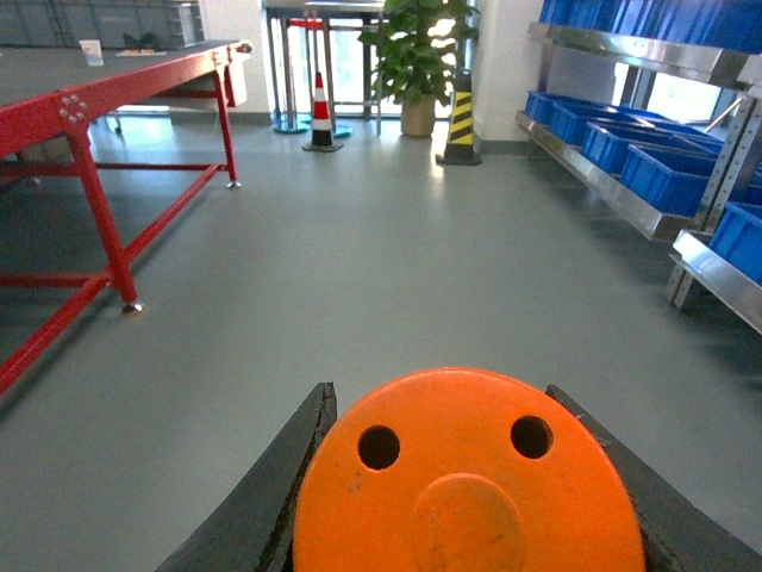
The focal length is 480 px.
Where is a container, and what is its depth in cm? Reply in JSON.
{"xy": [736, 241], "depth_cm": 158.9}
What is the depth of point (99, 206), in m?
1.652
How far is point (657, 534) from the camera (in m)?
0.062
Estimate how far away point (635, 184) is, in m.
2.190
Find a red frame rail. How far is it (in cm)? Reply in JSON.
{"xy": [62, 112], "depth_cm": 143.6}
